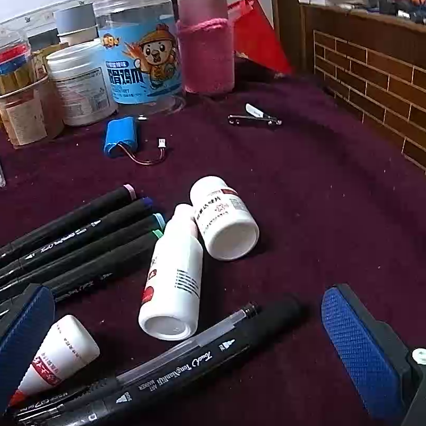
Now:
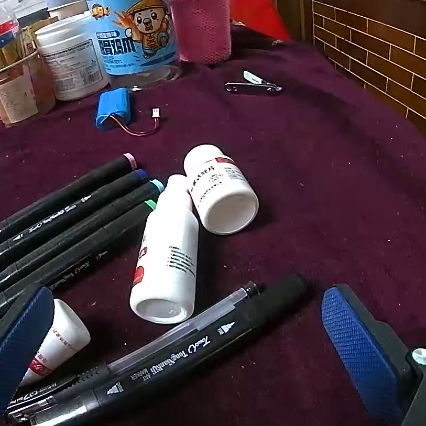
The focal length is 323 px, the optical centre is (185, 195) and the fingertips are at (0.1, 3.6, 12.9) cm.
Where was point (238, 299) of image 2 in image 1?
[237, 320]
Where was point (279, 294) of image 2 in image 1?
[275, 315]
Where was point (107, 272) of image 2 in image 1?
[114, 293]
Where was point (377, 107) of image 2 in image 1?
[372, 139]
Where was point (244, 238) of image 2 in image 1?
[245, 264]
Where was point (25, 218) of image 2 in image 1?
[36, 240]
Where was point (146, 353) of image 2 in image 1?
[153, 366]
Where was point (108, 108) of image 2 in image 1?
[116, 136]
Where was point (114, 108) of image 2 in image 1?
[122, 136]
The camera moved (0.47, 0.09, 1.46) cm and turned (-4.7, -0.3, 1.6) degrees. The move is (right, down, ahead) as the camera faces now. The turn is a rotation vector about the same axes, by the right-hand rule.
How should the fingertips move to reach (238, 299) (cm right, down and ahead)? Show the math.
Match in image 1: (237, 320)
Lens distortion: too large to triangulate
Estimated depth ≈ 14.1 cm
Right of the camera ≈ 2.4 cm
Down from the camera ≈ 4.8 cm
Offset = (right, down, depth) − fingertips = (2.4, 4.8, 14.1) − (0.1, 3.6, 12.9) = (2.3, 1.2, 1.2) cm
Between the fingers? maybe
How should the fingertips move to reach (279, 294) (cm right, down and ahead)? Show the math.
Match in image 1: (275, 315)
Lens distortion: too large to triangulate
Estimated depth ≈ 13.8 cm
Right of the camera ≈ 4.3 cm
Down from the camera ≈ 4.5 cm
Offset = (right, down, depth) − fingertips = (4.3, 4.5, 13.8) − (0.1, 3.6, 12.9) = (4.2, 0.9, 0.9) cm
Between the fingers? maybe
